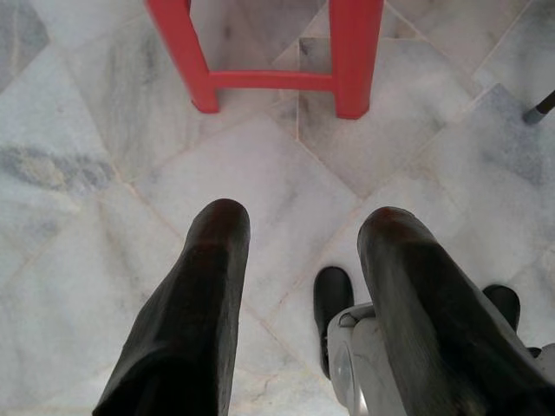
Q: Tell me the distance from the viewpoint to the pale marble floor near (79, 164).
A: Roughly 72.5cm.
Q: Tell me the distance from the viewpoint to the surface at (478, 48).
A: Roughly 66.4cm.
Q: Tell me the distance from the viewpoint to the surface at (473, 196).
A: Roughly 63.8cm.
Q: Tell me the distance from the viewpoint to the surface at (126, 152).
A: Roughly 71.5cm.
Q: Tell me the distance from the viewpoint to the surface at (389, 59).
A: Roughly 67.9cm.
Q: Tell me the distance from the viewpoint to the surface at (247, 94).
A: Roughly 69.8cm.
